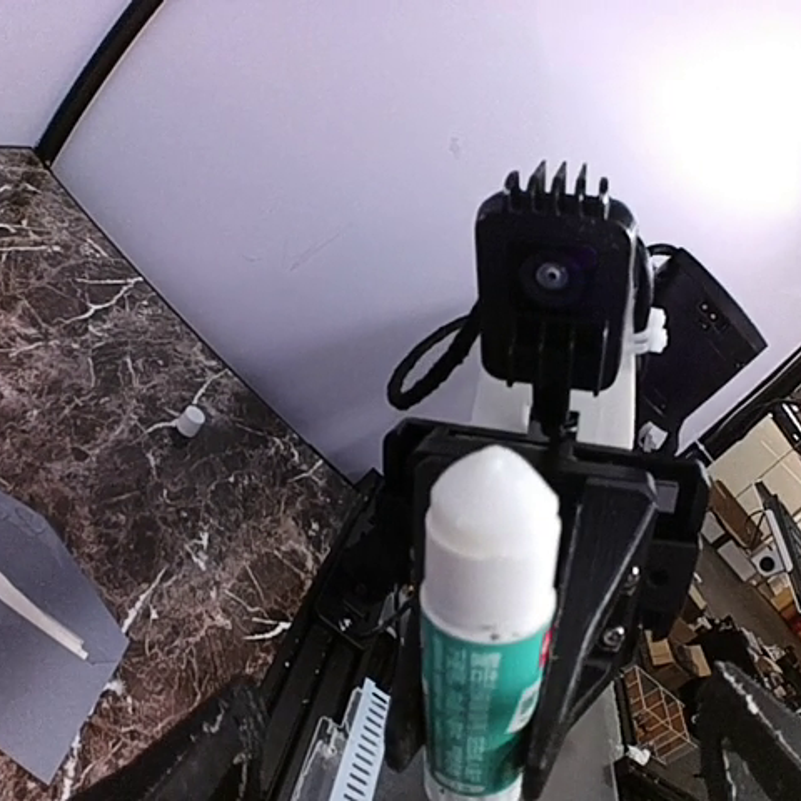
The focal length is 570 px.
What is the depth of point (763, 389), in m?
0.705
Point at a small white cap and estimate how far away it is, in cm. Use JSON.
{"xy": [191, 418], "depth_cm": 54.1}
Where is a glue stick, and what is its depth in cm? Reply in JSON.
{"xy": [488, 596], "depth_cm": 8.3}
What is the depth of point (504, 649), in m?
0.087
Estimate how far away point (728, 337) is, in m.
0.208
